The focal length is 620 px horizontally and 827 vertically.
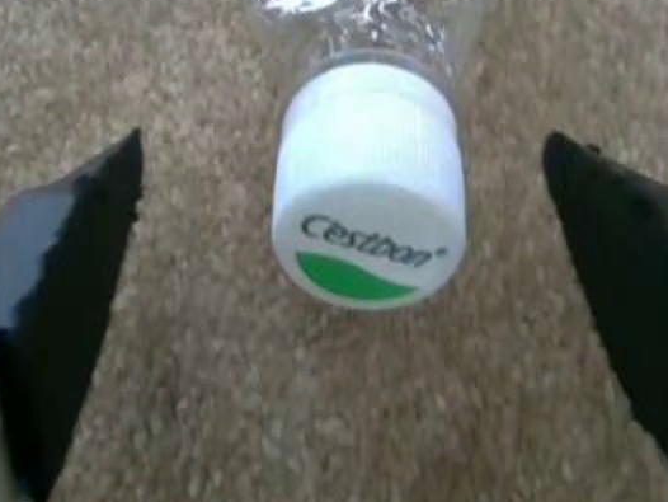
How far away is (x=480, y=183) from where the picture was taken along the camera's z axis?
0.565ft

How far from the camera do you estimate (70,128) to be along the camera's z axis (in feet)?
0.567

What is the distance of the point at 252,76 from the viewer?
0.183m

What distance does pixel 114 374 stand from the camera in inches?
5.83

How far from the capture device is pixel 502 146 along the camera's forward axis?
177 mm

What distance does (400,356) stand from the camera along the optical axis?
156mm

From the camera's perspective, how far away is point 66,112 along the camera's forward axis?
0.574ft

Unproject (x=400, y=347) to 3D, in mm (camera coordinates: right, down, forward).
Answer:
(16, 17, 156)

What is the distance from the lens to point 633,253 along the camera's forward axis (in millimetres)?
111

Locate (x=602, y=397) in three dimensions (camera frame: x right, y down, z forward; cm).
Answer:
(6.2, 2.5, 15.1)

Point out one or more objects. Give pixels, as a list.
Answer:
- white cap [368, 205]
